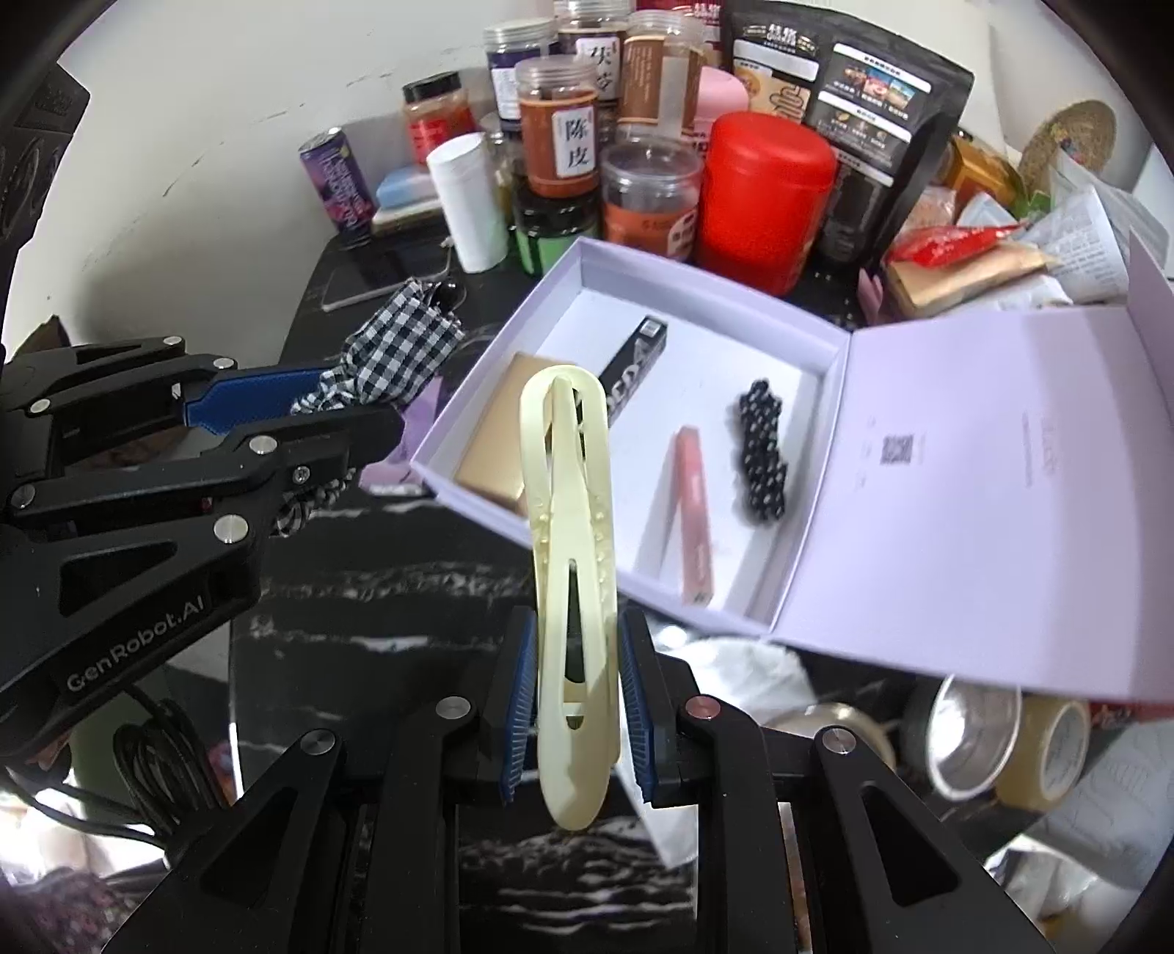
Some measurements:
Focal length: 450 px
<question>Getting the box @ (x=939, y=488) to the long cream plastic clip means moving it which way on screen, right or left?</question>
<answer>left</answer>
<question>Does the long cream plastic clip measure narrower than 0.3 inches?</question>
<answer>No</answer>
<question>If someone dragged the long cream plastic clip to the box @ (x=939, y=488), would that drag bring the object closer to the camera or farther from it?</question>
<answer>farther</answer>
